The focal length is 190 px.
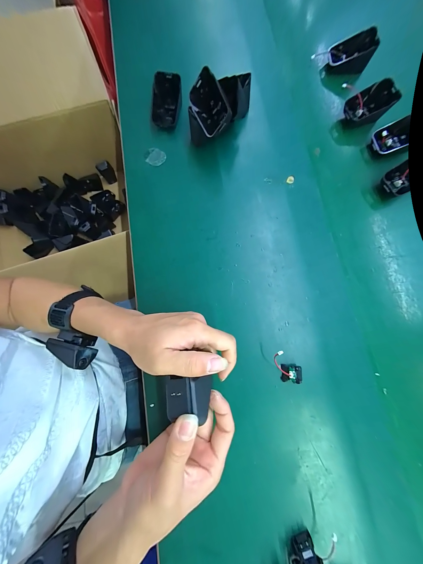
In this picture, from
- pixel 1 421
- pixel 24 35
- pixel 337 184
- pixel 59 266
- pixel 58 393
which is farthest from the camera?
pixel 24 35

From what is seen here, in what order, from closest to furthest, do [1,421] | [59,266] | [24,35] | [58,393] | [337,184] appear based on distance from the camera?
[1,421], [58,393], [337,184], [59,266], [24,35]

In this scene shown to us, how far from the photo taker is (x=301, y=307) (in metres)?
0.269

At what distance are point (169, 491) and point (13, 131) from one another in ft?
2.553

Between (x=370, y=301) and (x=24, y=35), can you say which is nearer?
(x=370, y=301)

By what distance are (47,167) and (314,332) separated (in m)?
0.824

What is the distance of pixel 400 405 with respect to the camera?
0.253 meters

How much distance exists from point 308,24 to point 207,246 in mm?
1201

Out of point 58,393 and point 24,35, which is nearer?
point 58,393

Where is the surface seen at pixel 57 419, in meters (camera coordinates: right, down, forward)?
(-0.207, 0.185, 0.260)

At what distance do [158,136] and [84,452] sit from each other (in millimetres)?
494

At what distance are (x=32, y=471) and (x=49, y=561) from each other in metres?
0.086

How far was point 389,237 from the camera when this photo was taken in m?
0.291

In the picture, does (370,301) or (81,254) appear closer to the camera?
(370,301)

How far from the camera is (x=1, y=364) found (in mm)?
239

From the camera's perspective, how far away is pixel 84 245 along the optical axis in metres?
0.402

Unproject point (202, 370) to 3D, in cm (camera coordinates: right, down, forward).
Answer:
(-0.8, 8.0, 17.5)

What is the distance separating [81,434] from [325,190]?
0.508m

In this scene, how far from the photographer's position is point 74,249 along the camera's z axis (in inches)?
15.75

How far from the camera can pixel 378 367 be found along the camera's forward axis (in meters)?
0.258

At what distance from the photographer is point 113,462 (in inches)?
12.90

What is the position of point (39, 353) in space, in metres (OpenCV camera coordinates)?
(-0.265, 0.109, 0.298)

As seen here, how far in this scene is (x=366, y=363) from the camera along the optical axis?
0.852 feet
